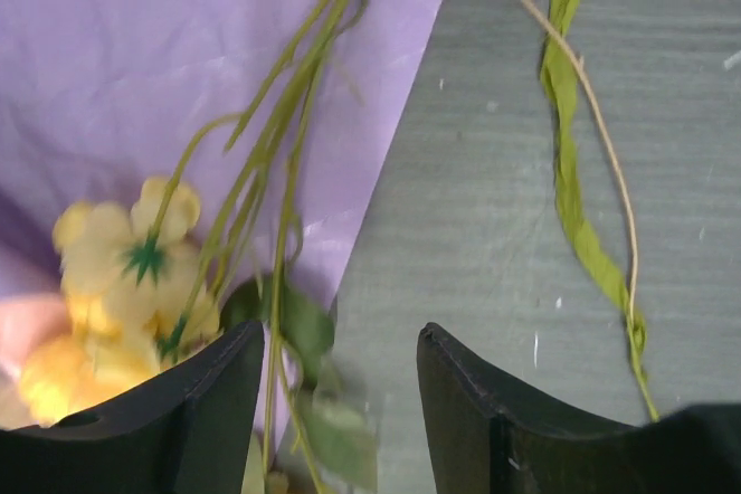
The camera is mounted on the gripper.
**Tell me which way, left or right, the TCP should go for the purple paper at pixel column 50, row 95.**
Left.

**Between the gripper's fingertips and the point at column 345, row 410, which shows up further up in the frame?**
The gripper's fingertips.

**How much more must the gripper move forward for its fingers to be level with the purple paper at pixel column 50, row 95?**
9.4cm.

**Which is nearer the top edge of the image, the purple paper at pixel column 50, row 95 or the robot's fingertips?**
The purple paper at pixel column 50, row 95.

